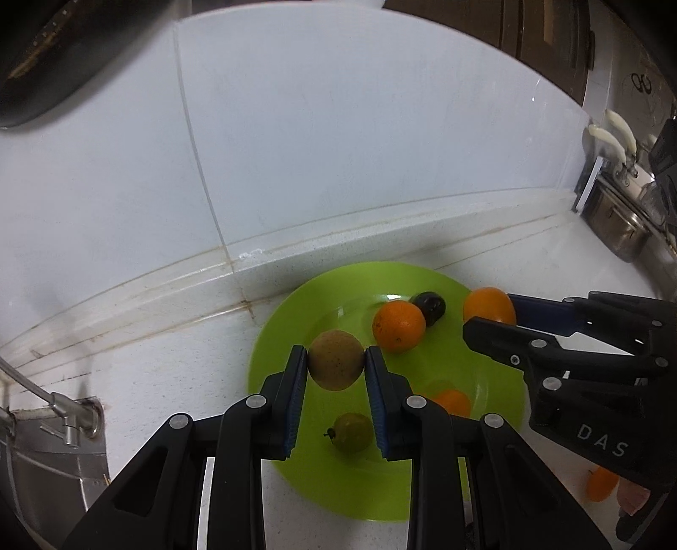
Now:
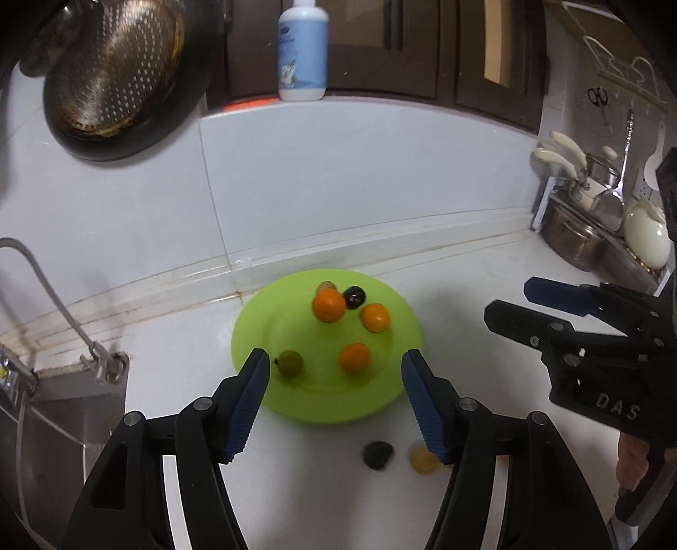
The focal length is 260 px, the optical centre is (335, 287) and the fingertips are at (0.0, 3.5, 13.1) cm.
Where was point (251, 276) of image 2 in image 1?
[264, 276]
